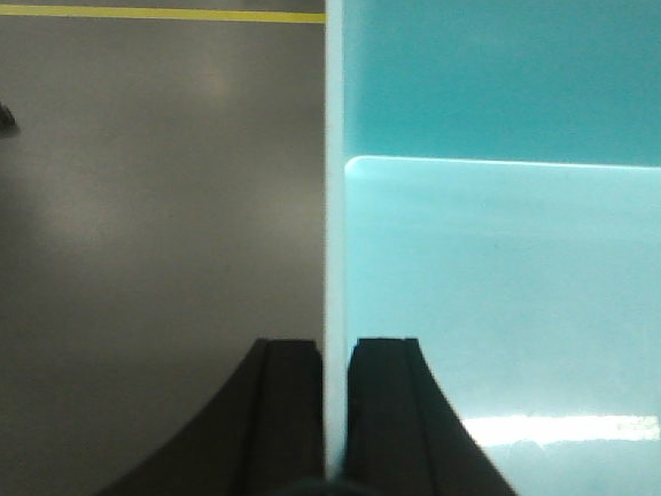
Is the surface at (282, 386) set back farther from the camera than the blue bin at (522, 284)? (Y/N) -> N
